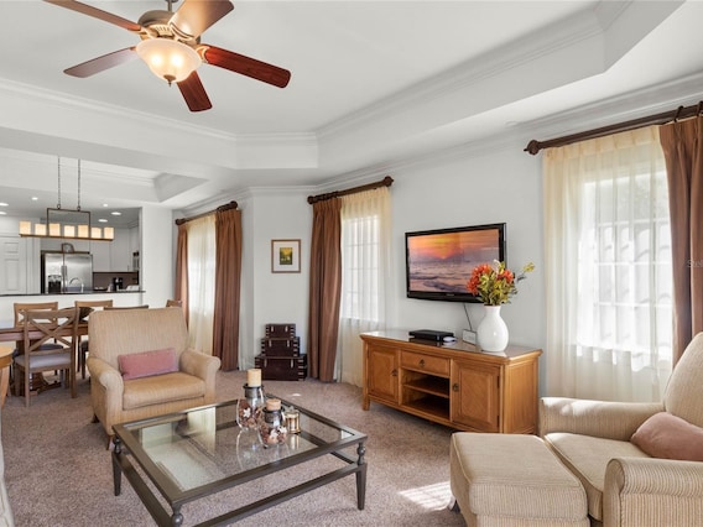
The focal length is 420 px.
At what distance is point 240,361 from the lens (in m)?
5.65

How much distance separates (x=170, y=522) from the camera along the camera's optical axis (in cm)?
171

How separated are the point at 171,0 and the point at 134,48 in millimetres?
316

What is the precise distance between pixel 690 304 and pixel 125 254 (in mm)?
9486

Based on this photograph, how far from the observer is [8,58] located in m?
2.72

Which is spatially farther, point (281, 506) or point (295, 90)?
point (295, 90)

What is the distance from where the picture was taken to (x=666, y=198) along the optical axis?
2.65m

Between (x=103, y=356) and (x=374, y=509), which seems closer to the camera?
(x=374, y=509)

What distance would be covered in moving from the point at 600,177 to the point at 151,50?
2827mm

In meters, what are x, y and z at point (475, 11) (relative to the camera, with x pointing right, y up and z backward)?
(0.68, 1.39, -2.37)

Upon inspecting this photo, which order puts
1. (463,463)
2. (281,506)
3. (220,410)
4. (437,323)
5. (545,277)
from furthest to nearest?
(437,323)
(545,277)
(220,410)
(281,506)
(463,463)

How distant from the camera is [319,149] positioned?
14.3ft

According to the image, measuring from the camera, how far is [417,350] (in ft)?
11.3

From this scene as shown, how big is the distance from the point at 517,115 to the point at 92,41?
2854 mm

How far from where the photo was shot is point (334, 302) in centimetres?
488

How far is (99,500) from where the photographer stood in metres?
2.30

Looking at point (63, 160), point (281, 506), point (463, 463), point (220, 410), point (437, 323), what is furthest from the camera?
point (63, 160)

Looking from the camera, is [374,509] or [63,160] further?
[63,160]

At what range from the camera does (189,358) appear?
3.50 metres

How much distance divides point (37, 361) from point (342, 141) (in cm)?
368

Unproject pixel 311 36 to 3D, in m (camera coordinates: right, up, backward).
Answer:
(-0.25, 1.39, -2.60)

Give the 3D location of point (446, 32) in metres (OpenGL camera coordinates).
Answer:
(0.56, 1.38, -2.56)

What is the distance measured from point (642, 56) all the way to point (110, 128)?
12.5ft
